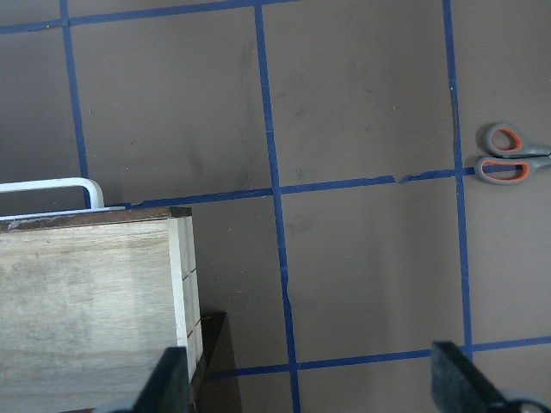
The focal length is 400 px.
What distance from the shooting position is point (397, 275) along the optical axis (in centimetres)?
52.8

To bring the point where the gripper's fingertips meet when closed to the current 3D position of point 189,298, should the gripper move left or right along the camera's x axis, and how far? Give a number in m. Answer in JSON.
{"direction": "left", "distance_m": 0.094}

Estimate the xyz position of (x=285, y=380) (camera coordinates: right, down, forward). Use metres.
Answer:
(0.012, 0.233, 0.539)

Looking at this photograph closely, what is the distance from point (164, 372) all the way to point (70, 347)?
339 mm

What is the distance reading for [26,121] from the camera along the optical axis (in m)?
0.51

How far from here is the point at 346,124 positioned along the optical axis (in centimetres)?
51.0

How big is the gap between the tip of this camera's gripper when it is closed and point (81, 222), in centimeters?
25.5

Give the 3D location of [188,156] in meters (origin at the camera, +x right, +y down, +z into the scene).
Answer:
(-0.112, -0.066, 0.511)

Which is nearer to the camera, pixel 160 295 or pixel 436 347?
pixel 436 347

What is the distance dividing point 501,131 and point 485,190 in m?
0.08

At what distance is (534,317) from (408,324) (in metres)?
0.17

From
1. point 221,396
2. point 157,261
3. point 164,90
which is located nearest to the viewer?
point 157,261

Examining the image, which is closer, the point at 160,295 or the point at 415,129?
the point at 160,295

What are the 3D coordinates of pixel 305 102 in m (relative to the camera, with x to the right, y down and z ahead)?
(0.036, -0.134, 0.507)

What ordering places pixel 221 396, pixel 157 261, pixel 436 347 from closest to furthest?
1. pixel 436 347
2. pixel 157 261
3. pixel 221 396

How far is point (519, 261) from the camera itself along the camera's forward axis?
528mm

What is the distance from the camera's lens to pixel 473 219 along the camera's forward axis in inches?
20.59

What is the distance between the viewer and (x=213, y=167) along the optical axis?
51.3 cm

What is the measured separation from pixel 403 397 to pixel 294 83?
444 mm

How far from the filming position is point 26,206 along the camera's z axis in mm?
514

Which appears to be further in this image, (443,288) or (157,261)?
(443,288)

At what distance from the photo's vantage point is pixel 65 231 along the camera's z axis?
40.1cm

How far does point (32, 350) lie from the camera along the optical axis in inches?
15.81

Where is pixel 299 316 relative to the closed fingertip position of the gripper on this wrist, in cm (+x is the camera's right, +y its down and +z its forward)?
(1.8, 8.6, 37.1)

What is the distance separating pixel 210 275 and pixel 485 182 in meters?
0.38

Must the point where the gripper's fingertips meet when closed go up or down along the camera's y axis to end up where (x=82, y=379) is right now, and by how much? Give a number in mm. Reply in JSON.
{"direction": "down", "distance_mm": 116}

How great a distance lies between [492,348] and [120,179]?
0.54 m
